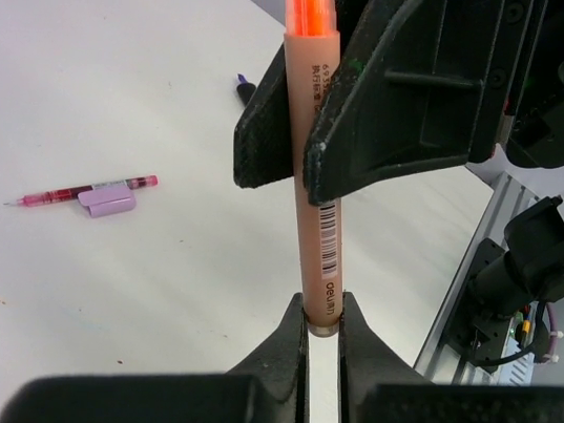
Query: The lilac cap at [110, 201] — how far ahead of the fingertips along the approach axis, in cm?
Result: ~18.3 cm
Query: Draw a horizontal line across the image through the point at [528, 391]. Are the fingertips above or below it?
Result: above
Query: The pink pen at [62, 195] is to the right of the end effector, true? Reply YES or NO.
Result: NO
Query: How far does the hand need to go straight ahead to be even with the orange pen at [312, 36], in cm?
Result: ~0.6 cm
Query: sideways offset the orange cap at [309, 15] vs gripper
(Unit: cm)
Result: left by 0.2 cm
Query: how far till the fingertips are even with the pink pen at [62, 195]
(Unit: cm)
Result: ~18.1 cm
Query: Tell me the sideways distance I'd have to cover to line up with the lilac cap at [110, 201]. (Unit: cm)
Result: left by 19.0 cm
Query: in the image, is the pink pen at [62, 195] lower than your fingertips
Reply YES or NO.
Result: NO
